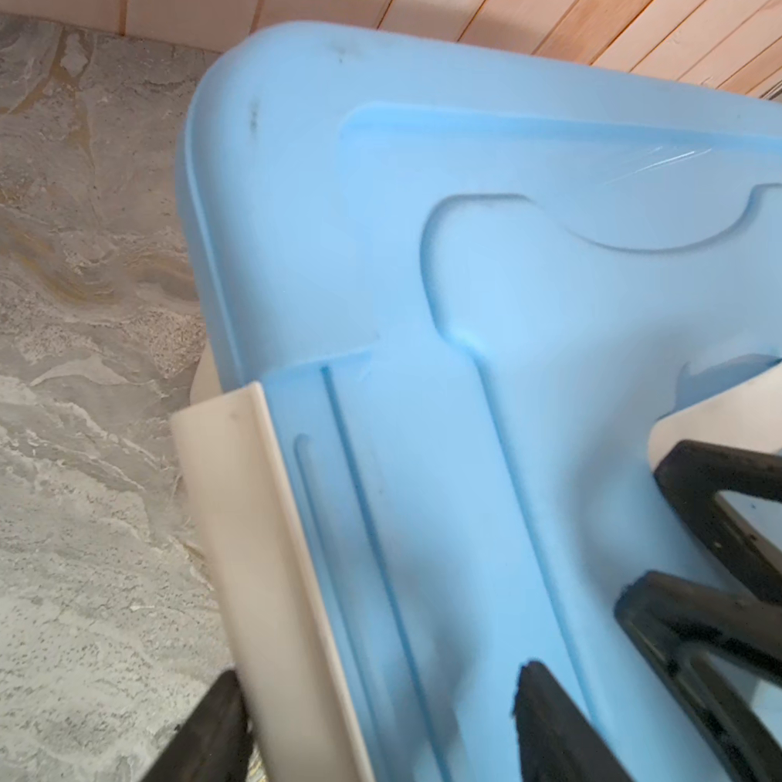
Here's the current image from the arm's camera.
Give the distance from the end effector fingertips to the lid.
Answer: Roughly 4.0 inches
